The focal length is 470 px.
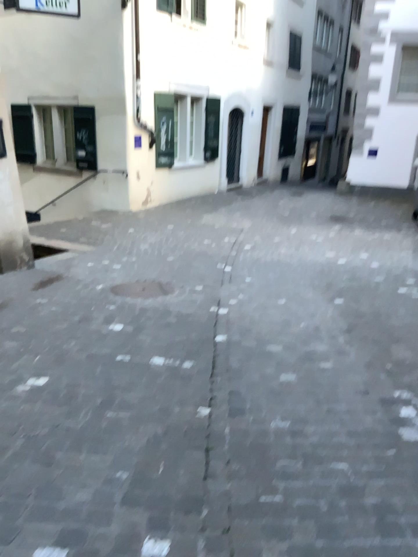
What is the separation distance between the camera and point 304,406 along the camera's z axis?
258 centimetres

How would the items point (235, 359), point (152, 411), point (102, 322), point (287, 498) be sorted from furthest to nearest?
point (102, 322) → point (235, 359) → point (152, 411) → point (287, 498)

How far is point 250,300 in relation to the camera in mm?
4766

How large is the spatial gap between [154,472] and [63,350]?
152 cm

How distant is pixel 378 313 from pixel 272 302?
3.33ft

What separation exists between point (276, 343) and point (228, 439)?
1423 millimetres

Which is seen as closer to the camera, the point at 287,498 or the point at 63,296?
the point at 287,498

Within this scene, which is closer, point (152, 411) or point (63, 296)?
point (152, 411)

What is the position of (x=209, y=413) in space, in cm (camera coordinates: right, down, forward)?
(0, 76, 250)

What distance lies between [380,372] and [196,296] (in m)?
2.22

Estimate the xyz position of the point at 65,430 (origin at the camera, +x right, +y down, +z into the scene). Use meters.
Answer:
(-0.69, 0.76, 2.23)

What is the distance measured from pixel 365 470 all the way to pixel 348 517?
0.34 m

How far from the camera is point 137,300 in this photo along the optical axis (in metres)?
4.53

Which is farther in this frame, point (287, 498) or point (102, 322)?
point (102, 322)

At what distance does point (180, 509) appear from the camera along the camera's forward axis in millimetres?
1760

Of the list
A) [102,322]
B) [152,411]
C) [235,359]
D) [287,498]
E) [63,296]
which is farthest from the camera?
[63,296]

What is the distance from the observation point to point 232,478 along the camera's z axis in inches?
77.4

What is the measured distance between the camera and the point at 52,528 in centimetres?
162

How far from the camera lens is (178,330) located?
12.5ft

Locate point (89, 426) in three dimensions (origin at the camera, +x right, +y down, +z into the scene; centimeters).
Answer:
(-59, 76, 229)

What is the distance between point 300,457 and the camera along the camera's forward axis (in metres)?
2.12

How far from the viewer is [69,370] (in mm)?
2934

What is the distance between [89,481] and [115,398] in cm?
73
